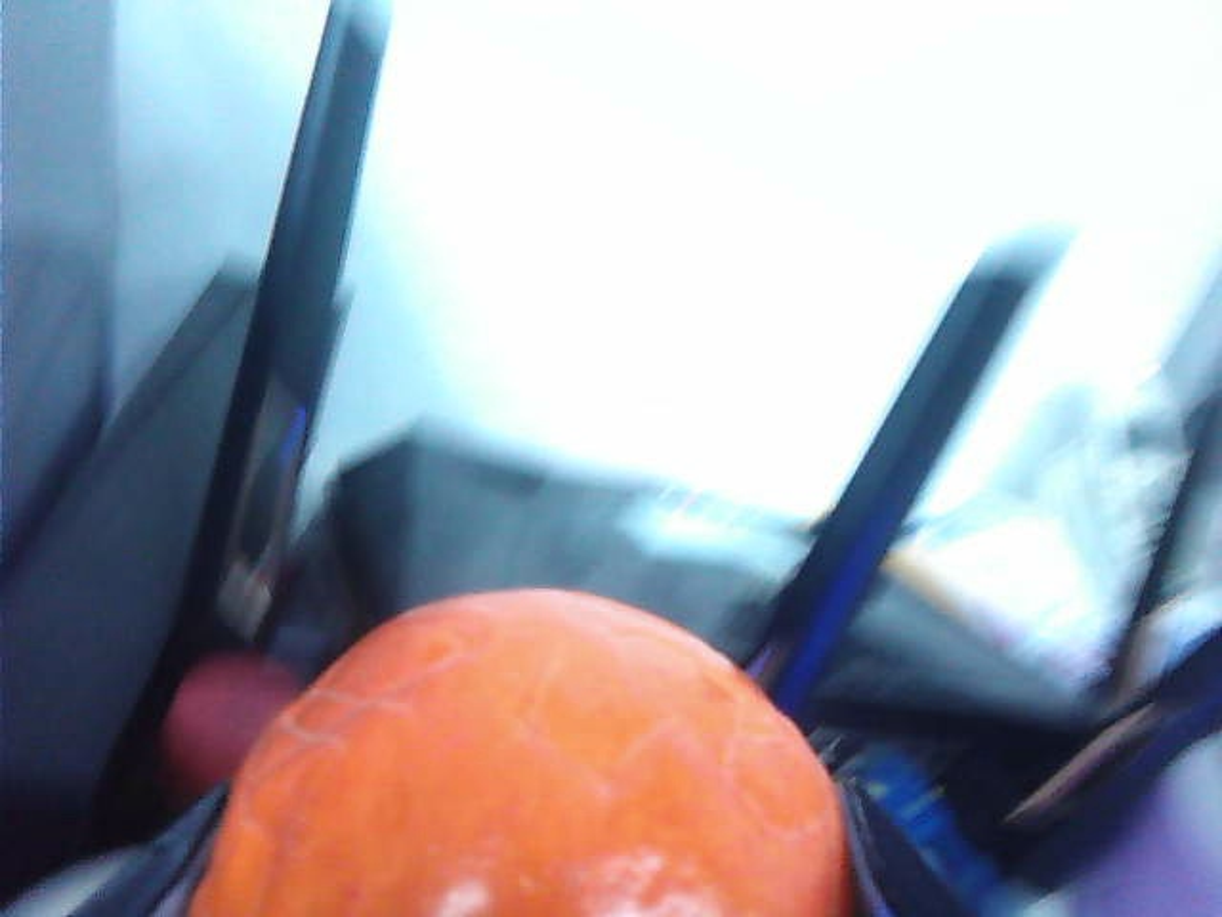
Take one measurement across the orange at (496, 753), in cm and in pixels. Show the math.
True span: about 6.0 cm
Endpoints: (249, 753), (814, 753)
Apparent span = 814 - 249 = 565 px
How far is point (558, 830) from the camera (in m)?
0.075
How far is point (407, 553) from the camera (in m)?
0.262
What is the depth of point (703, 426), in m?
0.521
